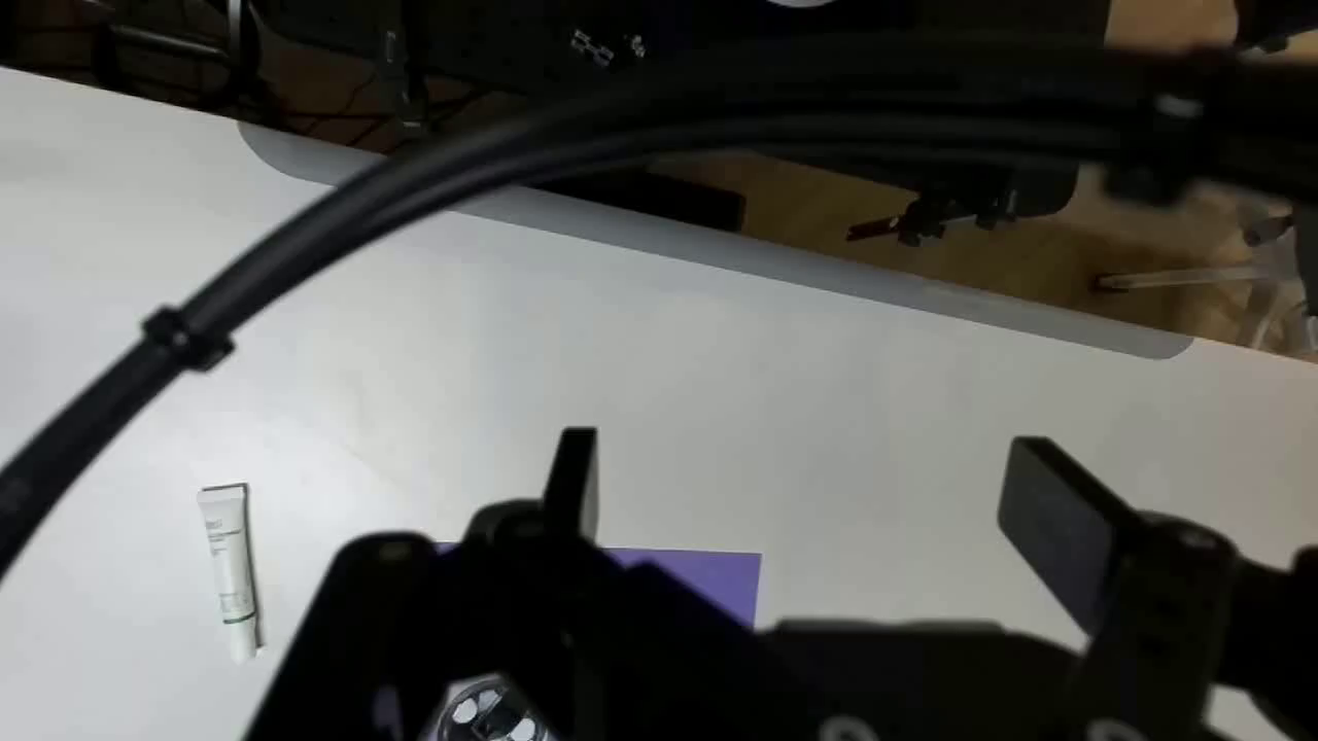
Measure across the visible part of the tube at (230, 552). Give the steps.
Real span: about 14.5 cm
Endpoints: (222, 486), (245, 659)
Apparent span = sqrt((245 - 222)^2 + (659 - 486)^2) = 175 px
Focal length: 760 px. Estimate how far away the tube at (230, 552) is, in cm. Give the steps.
Depth = focal length * real span / apparent span = 760 * 14.5 / 175 = 63.0 cm
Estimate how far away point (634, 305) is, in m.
0.678
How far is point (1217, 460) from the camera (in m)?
0.865
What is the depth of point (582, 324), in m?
0.669
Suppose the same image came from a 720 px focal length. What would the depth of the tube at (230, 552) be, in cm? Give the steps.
Depth = focal length * real span / apparent span = 720 * 14.5 / 175 = 59.7 cm
